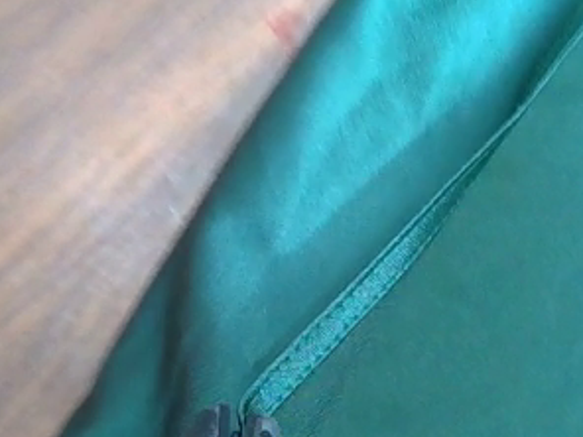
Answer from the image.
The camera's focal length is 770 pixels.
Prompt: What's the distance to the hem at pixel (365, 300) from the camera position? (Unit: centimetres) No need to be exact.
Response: Its depth is about 23 cm.

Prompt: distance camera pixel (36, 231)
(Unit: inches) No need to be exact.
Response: The depth is 9 in.

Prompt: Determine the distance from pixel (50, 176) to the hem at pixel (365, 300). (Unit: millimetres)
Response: 100 mm or so.

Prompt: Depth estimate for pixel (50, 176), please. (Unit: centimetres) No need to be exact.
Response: About 23 cm.

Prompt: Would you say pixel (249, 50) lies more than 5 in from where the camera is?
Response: yes

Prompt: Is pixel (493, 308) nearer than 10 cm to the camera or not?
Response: no

